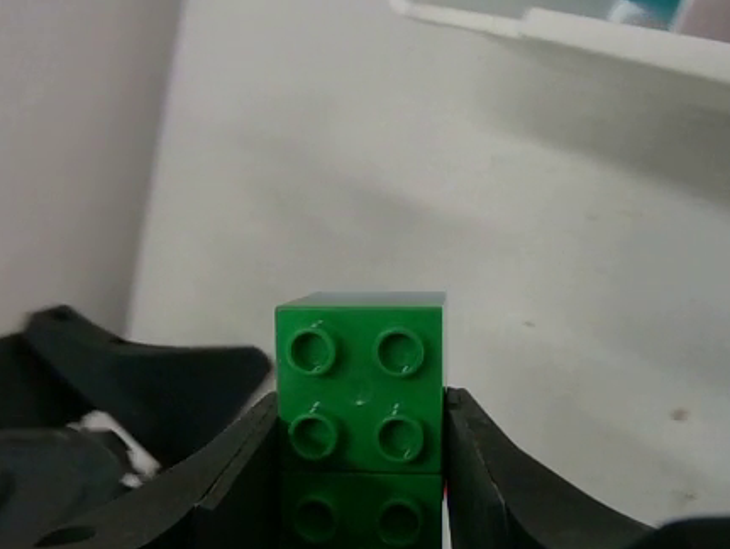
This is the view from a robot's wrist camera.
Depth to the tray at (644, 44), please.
Estimated at 13.4 centimetres.
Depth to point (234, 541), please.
Estimated at 8.9 centimetres.
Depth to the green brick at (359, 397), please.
Estimated at 12.4 centimetres.
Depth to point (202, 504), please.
Estimated at 8.4 centimetres.
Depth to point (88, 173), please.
Estimated at 66.8 centimetres.
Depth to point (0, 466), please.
Estimated at 18.2 centimetres.
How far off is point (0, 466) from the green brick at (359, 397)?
Estimated: 11.8 centimetres.
